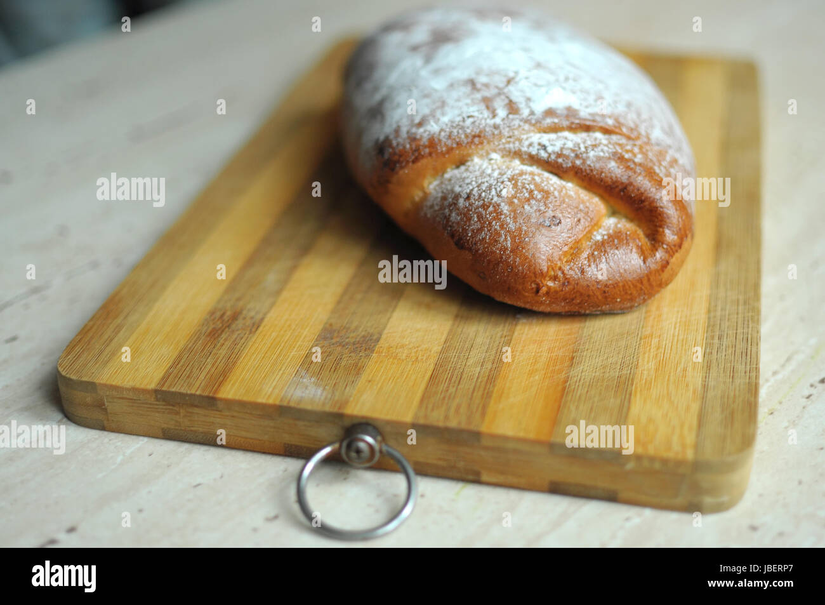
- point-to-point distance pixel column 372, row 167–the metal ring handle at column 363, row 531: 14 centimetres
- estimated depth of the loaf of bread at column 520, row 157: 41 centimetres
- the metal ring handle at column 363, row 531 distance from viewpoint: 35 centimetres
